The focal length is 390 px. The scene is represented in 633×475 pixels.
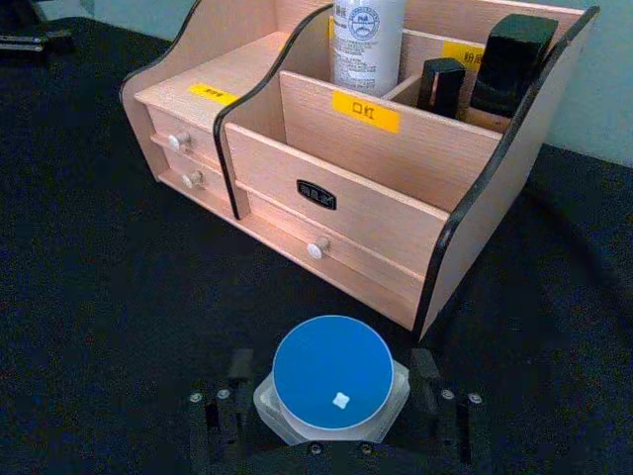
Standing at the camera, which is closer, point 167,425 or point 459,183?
point 167,425

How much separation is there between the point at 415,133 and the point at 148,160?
0.239m

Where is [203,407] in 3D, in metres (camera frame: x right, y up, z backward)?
(-0.037, -0.057, -0.130)

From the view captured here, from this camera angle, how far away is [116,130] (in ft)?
1.442

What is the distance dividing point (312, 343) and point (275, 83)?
18.9 centimetres

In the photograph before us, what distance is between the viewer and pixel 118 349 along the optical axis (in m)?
0.244

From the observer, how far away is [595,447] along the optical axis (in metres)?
0.191

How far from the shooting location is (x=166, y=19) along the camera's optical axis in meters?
0.619

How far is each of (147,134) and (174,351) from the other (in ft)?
0.635

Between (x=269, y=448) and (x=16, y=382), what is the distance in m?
0.160

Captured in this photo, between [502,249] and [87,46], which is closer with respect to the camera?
[502,249]

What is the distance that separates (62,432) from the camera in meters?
0.210

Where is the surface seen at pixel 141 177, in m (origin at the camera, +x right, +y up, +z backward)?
(-0.165, 0.058, -0.372)

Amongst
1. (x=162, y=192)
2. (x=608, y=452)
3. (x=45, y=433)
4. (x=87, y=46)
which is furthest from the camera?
(x=87, y=46)

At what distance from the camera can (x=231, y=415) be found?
0.417 feet

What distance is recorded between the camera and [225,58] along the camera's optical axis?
352 millimetres

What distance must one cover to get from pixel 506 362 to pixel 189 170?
280 mm

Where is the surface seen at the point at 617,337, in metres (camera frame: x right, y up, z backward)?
(0.181, -0.060, -0.229)

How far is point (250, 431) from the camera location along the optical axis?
20.9 cm

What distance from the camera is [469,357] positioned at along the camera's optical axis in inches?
8.93

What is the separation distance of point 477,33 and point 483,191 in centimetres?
16.2

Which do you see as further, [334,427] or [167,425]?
[167,425]

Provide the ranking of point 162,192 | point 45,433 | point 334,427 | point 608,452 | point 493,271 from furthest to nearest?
point 162,192
point 493,271
point 45,433
point 608,452
point 334,427
